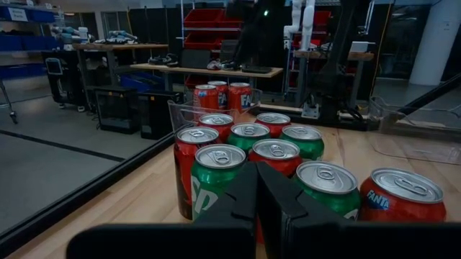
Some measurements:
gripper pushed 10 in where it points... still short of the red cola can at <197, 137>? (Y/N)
N
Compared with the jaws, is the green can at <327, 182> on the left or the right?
That's right.
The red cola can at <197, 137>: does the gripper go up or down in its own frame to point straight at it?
Move down.
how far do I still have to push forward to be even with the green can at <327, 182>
Around 85 mm to go.
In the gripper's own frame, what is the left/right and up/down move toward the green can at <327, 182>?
Move 75 mm right and 59 mm down.
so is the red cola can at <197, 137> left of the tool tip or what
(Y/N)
Y
